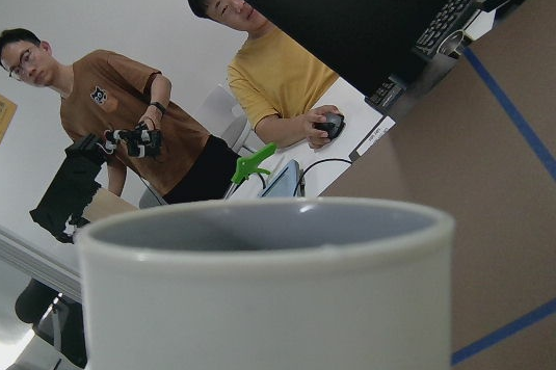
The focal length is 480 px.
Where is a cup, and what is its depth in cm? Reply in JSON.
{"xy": [261, 317], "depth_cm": 9.6}
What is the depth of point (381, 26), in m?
0.721
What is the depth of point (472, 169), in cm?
51.1
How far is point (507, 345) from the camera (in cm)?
36.6
